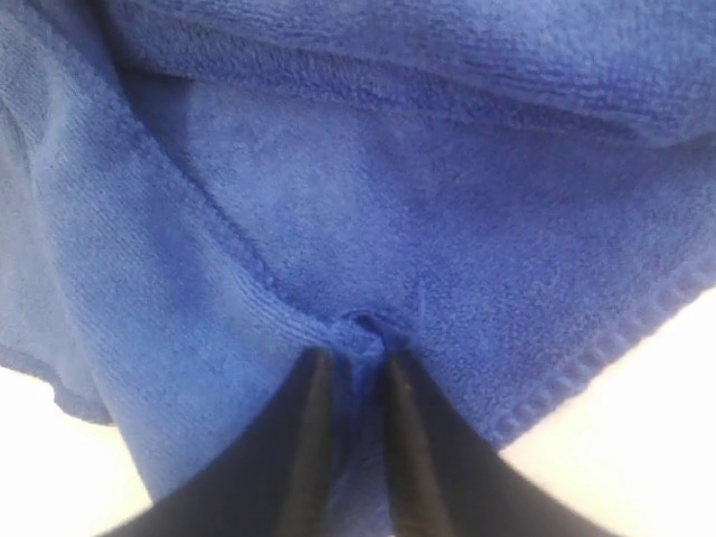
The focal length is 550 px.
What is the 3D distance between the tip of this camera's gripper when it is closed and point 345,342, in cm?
1.1

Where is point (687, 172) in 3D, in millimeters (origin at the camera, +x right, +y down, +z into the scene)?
(64, -14, 107)

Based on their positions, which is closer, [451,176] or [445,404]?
[445,404]

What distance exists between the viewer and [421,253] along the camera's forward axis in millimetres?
128

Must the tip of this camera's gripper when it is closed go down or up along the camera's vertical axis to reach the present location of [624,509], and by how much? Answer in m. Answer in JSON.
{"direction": "down", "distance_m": 0.023}

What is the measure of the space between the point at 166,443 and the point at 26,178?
8.5 cm

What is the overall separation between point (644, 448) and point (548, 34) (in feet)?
0.279

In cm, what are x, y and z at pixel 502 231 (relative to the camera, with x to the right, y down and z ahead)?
(3.2, -0.3, 12.2)

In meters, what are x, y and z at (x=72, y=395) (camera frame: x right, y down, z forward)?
(-0.081, 0.043, 0.159)

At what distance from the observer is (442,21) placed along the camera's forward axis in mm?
102

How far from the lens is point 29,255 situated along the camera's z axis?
0.164 meters

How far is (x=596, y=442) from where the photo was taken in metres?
0.118

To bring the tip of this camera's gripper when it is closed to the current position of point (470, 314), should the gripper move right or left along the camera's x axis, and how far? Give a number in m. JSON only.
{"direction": "right", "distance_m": 0.026}

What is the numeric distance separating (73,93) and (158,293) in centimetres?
5.5

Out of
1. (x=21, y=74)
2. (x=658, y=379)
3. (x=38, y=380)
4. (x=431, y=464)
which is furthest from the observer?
(x=38, y=380)

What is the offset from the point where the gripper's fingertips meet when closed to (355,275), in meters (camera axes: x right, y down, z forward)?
(0.000, -0.025, 0.012)

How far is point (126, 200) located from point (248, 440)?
3.29 inches

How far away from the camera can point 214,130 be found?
0.148m

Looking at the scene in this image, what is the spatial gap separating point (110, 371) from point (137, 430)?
0.61 inches

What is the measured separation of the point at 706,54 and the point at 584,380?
2.57 inches

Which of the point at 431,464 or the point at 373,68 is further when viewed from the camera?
the point at 373,68

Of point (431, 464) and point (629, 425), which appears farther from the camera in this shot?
point (629, 425)

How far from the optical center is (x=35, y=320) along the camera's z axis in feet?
0.546

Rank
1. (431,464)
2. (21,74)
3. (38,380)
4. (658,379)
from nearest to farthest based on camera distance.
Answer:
1. (431,464)
2. (658,379)
3. (21,74)
4. (38,380)

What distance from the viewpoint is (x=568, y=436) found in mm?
120

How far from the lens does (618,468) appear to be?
0.383 ft

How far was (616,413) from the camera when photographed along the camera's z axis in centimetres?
11.7
